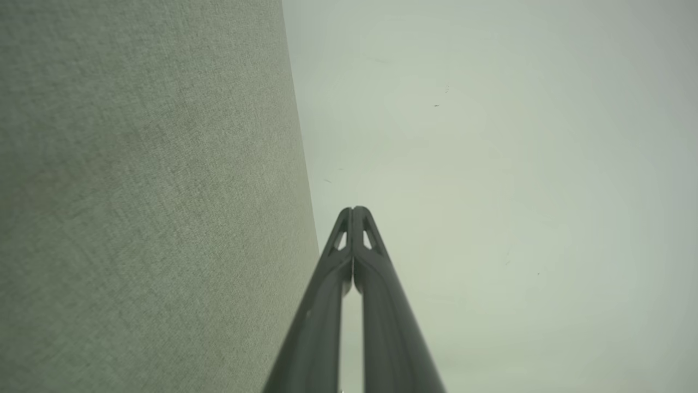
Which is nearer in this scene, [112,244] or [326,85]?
[112,244]

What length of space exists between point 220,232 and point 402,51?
418mm

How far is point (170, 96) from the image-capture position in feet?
0.584

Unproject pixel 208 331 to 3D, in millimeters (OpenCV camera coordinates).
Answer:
(-118, 104, 218)

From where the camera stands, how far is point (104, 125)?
0.436ft

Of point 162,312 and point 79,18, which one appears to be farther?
point 162,312

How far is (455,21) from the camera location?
425 mm

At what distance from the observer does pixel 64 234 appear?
116 mm

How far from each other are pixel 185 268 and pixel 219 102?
0.451 ft

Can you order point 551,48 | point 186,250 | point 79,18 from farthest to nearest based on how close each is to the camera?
point 551,48
point 186,250
point 79,18

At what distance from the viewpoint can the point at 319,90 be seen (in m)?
0.484

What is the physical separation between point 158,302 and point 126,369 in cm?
3.9

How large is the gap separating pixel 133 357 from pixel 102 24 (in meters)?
0.187

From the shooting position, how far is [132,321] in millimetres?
149

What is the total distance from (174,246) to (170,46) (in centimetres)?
13.9

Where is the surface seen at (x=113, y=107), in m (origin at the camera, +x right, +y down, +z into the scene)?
(-0.128, -0.055, 0.137)

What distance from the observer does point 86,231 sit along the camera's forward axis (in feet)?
0.412

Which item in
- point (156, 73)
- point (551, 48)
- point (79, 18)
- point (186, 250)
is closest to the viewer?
point (79, 18)

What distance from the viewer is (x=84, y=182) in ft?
0.408

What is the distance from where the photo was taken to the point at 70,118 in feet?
0.384

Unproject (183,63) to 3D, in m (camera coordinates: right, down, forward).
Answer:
(-0.120, -0.106, 0.188)

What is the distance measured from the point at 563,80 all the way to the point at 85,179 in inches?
24.71

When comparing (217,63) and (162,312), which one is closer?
(162,312)
